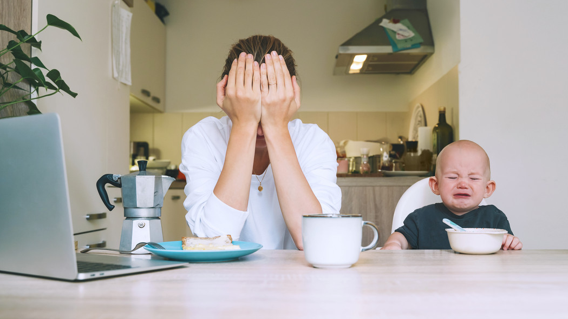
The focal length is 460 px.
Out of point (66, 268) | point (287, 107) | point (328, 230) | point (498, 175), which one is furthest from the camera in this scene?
point (498, 175)

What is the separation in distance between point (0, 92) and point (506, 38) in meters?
2.19

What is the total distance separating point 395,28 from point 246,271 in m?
2.69

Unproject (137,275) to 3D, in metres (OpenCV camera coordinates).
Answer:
(-0.20, 0.16, 0.61)

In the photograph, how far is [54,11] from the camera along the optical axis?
1.72 metres

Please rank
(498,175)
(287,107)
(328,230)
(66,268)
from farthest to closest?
(498,175), (287,107), (328,230), (66,268)

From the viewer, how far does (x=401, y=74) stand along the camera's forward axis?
12.6 ft

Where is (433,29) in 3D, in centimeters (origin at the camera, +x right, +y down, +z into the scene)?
(96, -83, 292)

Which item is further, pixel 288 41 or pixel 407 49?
pixel 288 41

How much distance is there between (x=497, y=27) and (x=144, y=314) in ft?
7.73

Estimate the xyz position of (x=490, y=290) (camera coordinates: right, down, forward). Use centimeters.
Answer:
(24, 15, 53)

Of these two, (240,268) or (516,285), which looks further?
(240,268)

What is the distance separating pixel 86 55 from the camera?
2.03 meters

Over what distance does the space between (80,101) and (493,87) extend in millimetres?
1950

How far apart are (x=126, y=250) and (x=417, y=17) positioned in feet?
8.74

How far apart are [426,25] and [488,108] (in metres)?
0.94

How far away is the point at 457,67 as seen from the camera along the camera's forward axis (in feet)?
7.72

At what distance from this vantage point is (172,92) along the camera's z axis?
3.98m

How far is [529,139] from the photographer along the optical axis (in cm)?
224

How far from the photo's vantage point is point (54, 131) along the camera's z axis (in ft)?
1.59

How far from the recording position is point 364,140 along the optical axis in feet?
12.8

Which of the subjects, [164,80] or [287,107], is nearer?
[287,107]

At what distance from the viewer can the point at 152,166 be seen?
3541 millimetres
